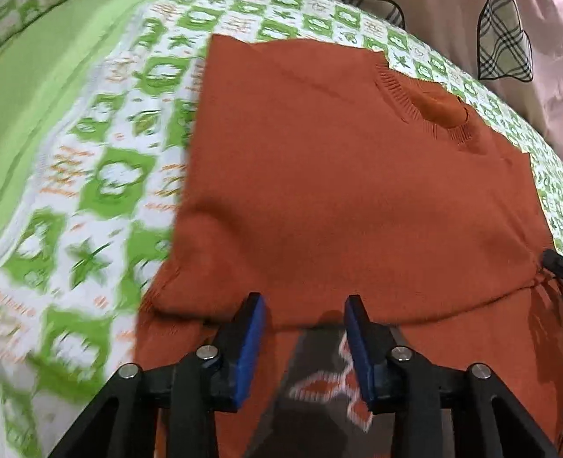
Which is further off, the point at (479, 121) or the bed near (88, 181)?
The point at (479, 121) is more distant.
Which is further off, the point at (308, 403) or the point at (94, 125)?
The point at (94, 125) is more distant.
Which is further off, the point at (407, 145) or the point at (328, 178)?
The point at (407, 145) is more distant.
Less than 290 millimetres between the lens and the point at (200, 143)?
yes
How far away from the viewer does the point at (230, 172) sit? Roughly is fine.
About 136 millimetres from the camera.
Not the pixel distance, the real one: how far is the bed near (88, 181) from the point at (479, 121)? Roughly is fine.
Approximately 411 millimetres.
